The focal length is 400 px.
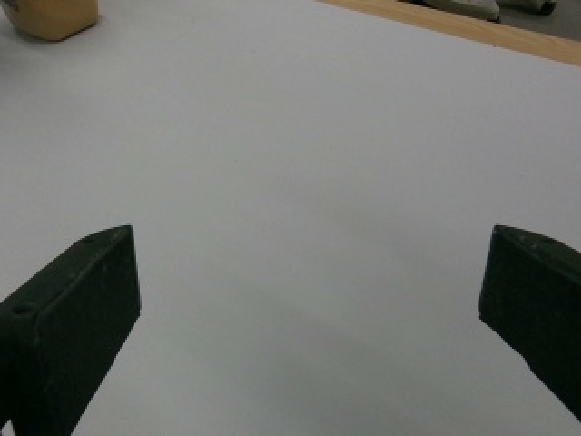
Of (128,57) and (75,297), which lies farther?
(128,57)

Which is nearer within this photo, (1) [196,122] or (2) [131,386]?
(2) [131,386]

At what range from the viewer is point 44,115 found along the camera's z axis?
0.265m

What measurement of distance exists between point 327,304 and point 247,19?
0.295 m

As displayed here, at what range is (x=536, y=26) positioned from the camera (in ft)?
5.494

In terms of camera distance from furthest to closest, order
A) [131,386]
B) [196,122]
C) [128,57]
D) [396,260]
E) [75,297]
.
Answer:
1. [128,57]
2. [196,122]
3. [396,260]
4. [131,386]
5. [75,297]

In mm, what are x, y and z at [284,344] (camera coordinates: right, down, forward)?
(-3, 53, 165)

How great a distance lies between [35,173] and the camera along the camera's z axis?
22.8cm

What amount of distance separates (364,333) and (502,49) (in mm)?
286

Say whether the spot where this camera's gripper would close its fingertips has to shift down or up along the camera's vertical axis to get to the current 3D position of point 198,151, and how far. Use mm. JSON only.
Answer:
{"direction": "up", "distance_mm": 48}

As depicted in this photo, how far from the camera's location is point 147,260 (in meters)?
0.191

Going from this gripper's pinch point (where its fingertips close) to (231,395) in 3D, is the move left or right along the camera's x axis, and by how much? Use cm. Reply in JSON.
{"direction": "left", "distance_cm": 2.7}

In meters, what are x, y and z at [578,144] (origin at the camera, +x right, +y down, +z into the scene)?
(0.179, -0.046, 0.253)

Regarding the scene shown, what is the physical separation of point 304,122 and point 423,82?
103 millimetres

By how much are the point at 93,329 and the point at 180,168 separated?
0.173 metres

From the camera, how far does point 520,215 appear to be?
21.3 cm

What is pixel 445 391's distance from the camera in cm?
15.5

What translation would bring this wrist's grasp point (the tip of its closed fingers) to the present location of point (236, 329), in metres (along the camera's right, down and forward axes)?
(-0.027, 0.042, 0.056)

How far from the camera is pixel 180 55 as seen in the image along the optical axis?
31.8 cm

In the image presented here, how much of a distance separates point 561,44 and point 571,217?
0.847ft

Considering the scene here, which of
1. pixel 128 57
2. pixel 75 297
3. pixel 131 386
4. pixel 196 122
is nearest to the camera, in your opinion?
pixel 75 297

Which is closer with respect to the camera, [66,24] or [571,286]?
[571,286]

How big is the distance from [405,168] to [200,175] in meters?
0.121

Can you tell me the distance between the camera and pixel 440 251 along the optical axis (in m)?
0.198

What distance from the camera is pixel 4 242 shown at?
19.5cm

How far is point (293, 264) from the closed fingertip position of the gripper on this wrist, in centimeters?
8.0

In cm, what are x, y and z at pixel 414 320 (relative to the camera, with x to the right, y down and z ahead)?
(5.4, 4.5, 17.4)
